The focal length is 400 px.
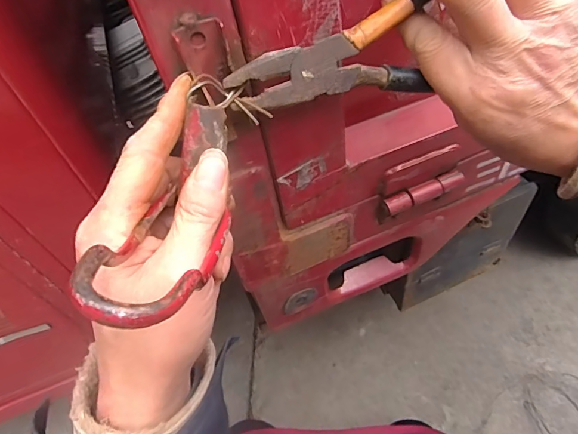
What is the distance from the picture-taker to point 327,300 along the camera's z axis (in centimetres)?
50.4

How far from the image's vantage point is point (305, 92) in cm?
22.2

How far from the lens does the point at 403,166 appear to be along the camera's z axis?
36.4 centimetres

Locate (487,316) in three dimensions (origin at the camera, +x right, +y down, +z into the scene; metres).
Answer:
(0.509, 0.252, 1.025)

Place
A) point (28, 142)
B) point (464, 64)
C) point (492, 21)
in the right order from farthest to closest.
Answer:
point (28, 142) > point (464, 64) > point (492, 21)

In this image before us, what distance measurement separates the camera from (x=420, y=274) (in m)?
0.66

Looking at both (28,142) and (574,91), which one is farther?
(28,142)

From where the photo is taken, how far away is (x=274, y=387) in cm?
96.3

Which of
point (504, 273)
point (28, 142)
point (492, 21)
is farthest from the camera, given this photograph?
point (504, 273)

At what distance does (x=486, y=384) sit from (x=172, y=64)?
98.7cm

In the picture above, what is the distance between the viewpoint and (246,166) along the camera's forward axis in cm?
29.8

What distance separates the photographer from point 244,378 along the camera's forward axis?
3.171 feet

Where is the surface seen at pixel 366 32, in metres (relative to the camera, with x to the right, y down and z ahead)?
(0.043, -0.101, 0.212)

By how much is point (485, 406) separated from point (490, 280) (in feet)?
1.08

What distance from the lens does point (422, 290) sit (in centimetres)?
69.8

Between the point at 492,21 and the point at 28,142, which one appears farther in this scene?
the point at 28,142

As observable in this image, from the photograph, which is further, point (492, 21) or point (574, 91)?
point (574, 91)

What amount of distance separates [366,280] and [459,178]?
19.2 centimetres

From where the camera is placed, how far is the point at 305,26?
23.1 centimetres

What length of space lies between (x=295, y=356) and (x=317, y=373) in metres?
0.07

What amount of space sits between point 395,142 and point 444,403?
2.544 ft

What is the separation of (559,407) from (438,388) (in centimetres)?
25.7

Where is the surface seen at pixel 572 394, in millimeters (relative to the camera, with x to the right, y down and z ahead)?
(634, 393, 895)
